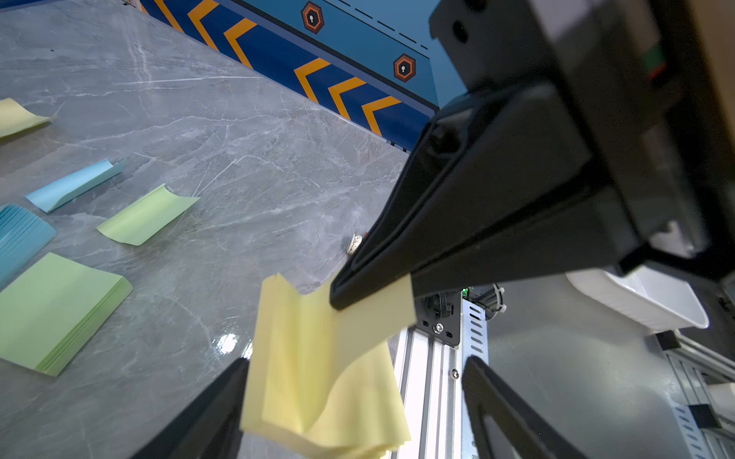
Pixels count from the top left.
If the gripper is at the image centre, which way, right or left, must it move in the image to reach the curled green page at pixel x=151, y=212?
left

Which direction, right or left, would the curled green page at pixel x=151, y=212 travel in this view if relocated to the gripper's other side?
right

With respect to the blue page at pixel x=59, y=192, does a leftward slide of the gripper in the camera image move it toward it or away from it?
toward it

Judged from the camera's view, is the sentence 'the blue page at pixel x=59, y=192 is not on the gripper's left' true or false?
false

